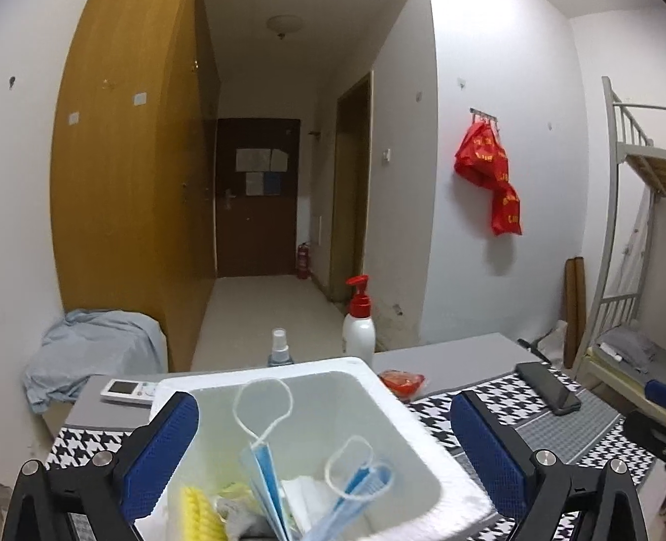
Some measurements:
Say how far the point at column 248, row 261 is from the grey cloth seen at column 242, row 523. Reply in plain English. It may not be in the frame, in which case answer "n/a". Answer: Straight-line distance, the point at column 248, row 261 to the grey cloth seen at column 242, row 523: 380 centimetres.
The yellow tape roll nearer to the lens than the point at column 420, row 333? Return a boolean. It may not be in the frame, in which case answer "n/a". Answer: n/a
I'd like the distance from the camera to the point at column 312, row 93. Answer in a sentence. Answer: The point at column 312, row 93 has a depth from the camera of 349 centimetres.
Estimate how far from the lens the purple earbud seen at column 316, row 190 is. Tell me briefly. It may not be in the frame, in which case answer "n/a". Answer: n/a
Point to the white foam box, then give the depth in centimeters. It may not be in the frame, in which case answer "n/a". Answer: column 425, row 454, 15 centimetres
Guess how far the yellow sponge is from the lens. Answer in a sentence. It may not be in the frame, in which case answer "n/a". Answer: The z-distance from the camera to the yellow sponge is 11 centimetres.
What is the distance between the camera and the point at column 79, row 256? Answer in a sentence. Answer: The z-distance from the camera to the point at column 79, row 256 is 105 centimetres.
